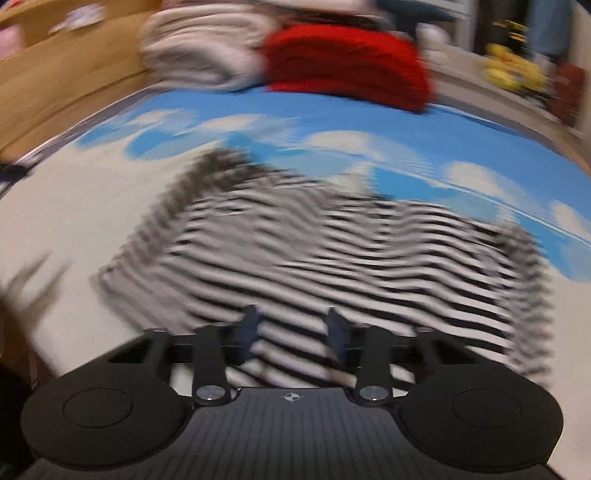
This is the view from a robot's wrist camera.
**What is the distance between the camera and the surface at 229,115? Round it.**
About 68 centimetres.

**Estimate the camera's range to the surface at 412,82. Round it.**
About 66 centimetres.

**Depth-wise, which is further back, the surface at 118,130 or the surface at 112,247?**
The surface at 118,130.

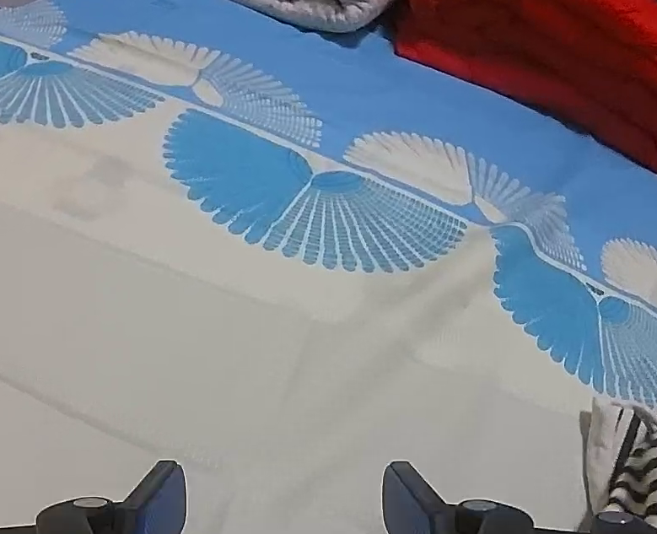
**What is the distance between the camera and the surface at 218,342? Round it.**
About 36 centimetres.

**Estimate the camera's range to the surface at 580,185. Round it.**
About 75 centimetres.

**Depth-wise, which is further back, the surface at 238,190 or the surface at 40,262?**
The surface at 238,190.

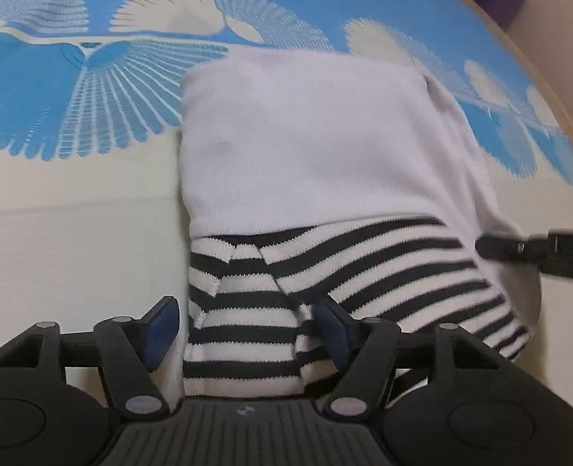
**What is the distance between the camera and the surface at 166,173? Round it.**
About 22 centimetres.

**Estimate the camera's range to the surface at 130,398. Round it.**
About 6 centimetres.

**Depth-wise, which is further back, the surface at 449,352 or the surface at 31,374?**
The surface at 449,352.

